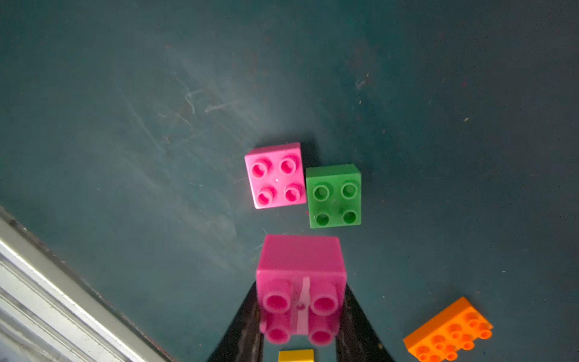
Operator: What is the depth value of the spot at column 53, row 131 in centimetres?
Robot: about 13 cm
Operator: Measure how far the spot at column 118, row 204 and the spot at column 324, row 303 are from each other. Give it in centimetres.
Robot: about 16 cm
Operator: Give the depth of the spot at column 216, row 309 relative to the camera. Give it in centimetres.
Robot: about 18 cm
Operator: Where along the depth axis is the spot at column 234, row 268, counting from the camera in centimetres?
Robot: about 16 cm
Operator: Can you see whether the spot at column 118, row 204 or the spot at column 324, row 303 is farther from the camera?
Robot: the spot at column 118, row 204
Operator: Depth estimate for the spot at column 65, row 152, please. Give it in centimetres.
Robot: about 14 cm
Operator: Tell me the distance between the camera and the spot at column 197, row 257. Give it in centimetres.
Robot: about 16 cm
